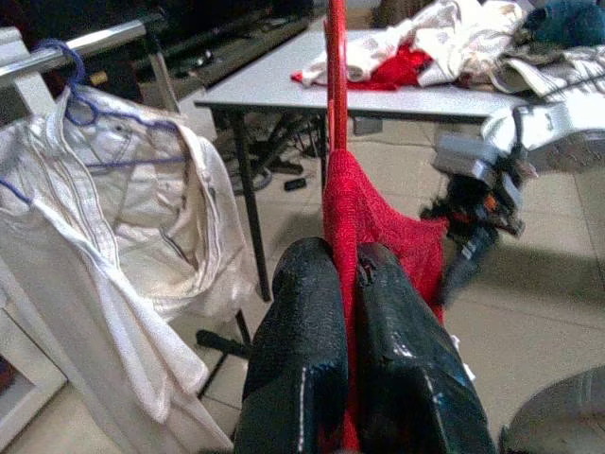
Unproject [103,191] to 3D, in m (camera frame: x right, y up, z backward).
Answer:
(-0.309, 0.060, -0.579)

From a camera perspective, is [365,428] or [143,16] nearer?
[365,428]

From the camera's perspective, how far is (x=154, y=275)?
70.4 cm

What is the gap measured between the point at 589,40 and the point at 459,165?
605 mm

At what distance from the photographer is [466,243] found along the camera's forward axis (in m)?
0.314

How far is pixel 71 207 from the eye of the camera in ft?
1.625

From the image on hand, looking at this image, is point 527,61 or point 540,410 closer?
point 540,410

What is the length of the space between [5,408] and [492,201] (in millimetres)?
1224

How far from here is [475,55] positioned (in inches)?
29.97

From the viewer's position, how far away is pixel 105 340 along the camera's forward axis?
22.33 inches

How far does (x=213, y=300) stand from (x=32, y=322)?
1.032ft

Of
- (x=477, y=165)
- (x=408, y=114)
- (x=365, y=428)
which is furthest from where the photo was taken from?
(x=408, y=114)

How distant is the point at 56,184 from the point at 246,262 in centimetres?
37.0

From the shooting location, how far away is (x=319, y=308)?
0.210 feet

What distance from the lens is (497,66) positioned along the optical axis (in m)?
0.741

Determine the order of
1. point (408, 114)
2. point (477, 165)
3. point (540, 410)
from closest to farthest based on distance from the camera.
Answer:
point (477, 165) → point (540, 410) → point (408, 114)

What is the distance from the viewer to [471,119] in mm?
682

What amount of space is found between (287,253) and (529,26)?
0.877 metres

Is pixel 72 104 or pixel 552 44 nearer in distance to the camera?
pixel 72 104

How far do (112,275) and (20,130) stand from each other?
0.221 metres

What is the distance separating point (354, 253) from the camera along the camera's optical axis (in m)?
0.078

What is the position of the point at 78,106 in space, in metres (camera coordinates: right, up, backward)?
(-0.301, 0.165, -0.501)

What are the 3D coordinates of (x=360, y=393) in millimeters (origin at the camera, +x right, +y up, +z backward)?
(9, -27, -64)
